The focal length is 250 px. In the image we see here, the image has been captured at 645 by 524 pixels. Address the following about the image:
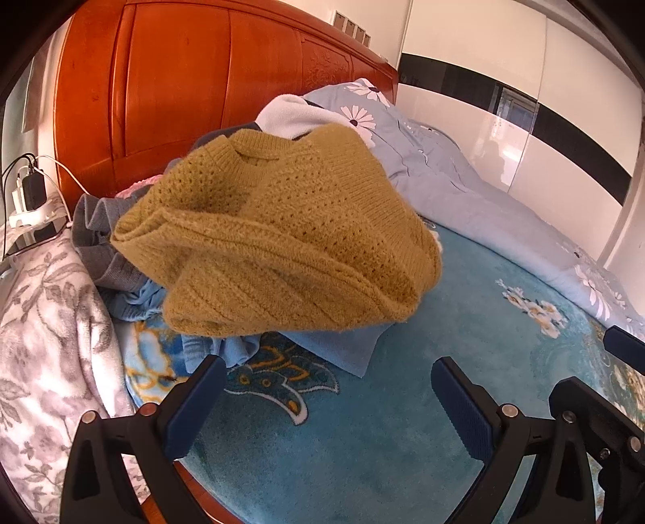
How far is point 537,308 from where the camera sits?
0.389m

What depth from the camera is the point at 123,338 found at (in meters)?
0.193

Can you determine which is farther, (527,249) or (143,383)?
(527,249)

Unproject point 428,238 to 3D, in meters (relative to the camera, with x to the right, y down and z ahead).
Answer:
(0.135, -0.064, 0.308)

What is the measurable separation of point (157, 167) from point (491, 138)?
182.6 cm

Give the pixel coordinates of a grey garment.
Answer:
(101, 230)

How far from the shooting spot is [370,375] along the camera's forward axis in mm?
232

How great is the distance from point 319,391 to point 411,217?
220 millimetres

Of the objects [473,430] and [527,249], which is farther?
[527,249]

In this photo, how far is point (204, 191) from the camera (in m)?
0.208

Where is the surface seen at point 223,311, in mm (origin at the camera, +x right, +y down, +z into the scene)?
(-75, 19, 171)

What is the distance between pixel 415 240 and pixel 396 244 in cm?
4.9

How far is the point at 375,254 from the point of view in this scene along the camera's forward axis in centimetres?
21.2

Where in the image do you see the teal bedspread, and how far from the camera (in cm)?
(363, 443), 17.8 cm

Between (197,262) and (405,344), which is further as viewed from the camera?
(405,344)

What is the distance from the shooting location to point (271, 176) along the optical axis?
0.204 metres

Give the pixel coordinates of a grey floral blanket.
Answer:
(44,331)

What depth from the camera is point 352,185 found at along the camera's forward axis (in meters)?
0.232

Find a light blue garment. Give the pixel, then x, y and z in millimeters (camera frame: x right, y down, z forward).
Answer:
(343, 347), at (16, 59, 235)

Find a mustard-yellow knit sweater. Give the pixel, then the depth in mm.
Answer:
[282,238], 158 mm

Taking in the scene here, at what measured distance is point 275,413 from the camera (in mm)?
186

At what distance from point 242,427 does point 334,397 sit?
8.5cm
